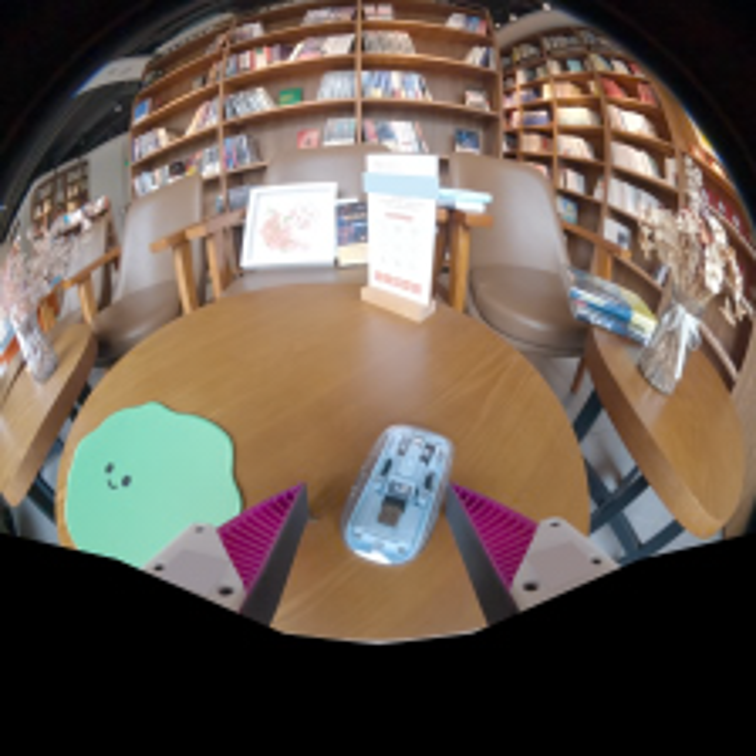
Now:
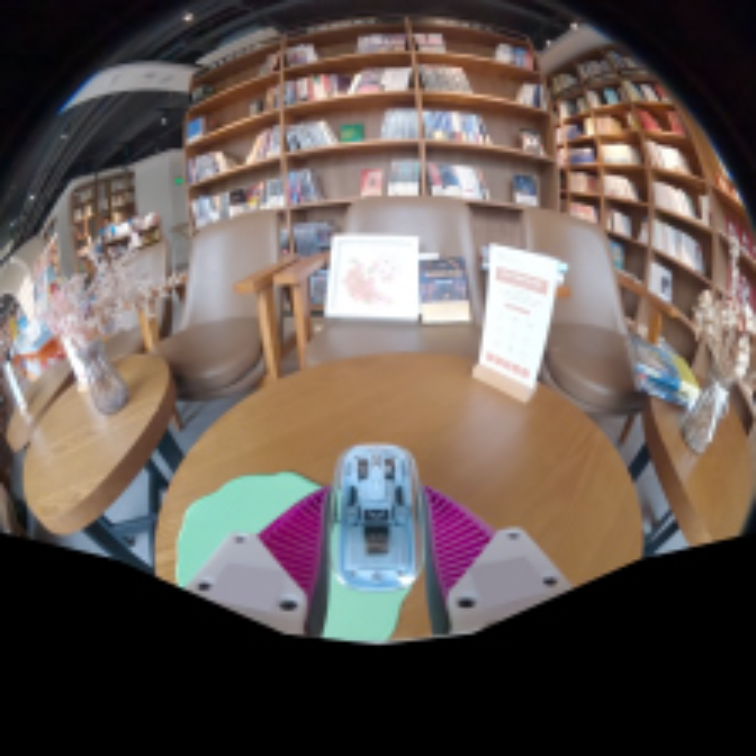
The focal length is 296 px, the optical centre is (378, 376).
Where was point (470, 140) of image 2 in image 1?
[410, 96]
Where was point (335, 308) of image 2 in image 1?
[251, 259]
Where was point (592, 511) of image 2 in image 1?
[501, 444]
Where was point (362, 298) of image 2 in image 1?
[278, 247]
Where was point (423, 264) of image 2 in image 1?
[340, 208]
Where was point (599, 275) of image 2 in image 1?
[537, 217]
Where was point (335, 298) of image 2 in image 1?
[251, 249]
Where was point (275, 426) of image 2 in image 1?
[155, 363]
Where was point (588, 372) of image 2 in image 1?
[520, 307]
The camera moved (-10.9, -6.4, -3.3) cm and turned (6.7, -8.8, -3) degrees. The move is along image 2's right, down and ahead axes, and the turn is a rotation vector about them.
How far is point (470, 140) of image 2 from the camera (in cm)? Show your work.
In image 1: (410, 96)
Lens distortion: too large to triangulate
Depth by eye ≈ 126.0 cm
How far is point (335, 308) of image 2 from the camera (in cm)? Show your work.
In image 1: (251, 259)
Lens distortion: too large to triangulate
Depth by eye ≈ 94.4 cm
